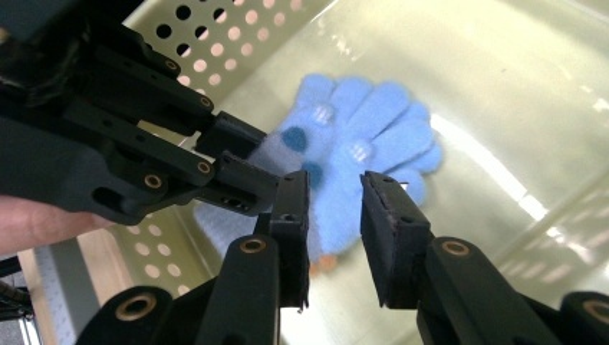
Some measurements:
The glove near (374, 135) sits 0.170 m from the camera.
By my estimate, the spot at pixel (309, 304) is 0.174 m from the camera.
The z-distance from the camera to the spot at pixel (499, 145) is 0.163 m.
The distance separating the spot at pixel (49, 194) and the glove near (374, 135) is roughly 0.140 m.
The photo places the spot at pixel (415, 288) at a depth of 0.075 m.
